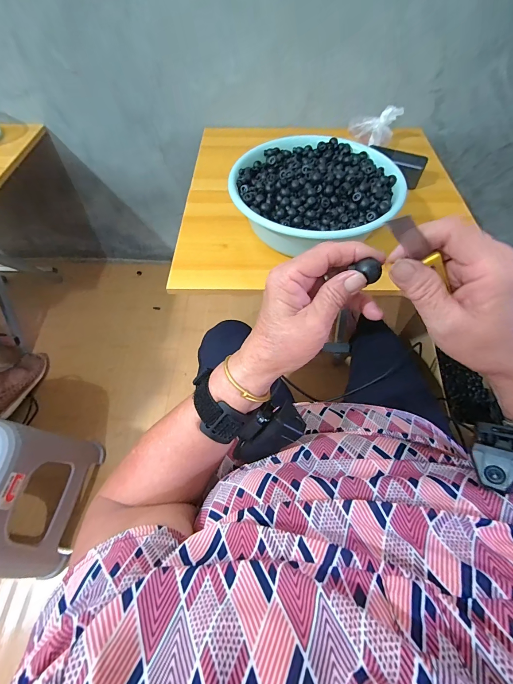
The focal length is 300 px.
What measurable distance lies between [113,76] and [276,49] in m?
0.386

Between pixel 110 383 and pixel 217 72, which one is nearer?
pixel 217 72

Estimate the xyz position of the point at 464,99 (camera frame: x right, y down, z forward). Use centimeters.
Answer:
(49.0, -57.1, 70.2)

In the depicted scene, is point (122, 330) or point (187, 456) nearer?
point (187, 456)

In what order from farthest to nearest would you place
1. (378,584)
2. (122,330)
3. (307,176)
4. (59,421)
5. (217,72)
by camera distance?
(122,330) > (59,421) > (217,72) > (307,176) > (378,584)

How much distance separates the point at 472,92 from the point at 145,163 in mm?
849

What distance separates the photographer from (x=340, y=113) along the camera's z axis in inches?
29.30

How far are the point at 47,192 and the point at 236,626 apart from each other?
1354mm

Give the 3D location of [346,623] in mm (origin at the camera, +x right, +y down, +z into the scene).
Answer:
(40, 127, 134)

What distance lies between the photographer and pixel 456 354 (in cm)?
18.6

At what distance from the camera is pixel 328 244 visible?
8.06 inches

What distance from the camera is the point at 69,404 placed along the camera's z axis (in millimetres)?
894

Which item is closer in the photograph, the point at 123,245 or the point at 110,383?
the point at 110,383

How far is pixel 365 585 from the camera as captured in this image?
0.154 metres

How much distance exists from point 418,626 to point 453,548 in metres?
0.053

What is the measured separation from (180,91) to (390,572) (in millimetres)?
984

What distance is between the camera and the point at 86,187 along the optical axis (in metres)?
0.951

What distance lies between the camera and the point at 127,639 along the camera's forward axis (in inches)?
5.36

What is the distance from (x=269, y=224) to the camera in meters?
0.464

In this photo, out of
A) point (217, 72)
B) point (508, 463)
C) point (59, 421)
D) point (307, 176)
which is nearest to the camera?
point (508, 463)

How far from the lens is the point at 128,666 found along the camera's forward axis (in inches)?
5.08

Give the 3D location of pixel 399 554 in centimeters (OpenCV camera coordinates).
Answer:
(8.2, 12.2, 17.2)

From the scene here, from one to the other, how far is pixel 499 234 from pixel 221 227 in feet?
3.278
